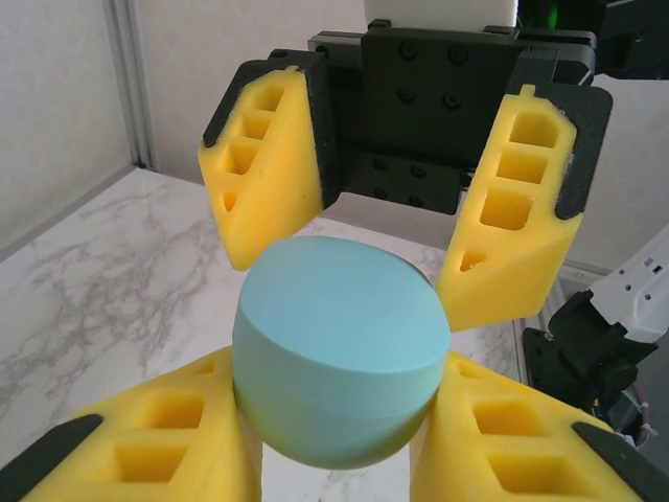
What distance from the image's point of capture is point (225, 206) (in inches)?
4.56

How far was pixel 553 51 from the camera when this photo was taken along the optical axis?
11.2cm

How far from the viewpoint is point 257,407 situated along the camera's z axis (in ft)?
0.209

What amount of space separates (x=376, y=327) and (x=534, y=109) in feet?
0.249

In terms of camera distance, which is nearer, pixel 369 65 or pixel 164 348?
pixel 369 65

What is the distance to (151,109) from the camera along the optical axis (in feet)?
2.533

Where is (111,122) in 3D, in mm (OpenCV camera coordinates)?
(-401, -231, 733)

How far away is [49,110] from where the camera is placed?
0.598 metres

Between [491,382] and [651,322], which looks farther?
[651,322]

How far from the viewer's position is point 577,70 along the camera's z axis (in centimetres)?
10.8

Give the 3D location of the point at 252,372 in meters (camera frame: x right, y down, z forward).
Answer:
(-0.012, 0.019, 0.063)

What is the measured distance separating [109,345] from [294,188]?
1.436ft

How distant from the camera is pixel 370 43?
0.136 m

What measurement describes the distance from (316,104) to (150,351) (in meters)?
0.430

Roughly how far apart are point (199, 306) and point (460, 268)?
19.42 inches

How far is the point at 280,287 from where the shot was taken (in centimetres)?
7.1

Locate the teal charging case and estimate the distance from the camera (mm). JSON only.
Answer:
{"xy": [340, 335], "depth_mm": 61}

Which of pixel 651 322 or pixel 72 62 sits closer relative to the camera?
pixel 651 322
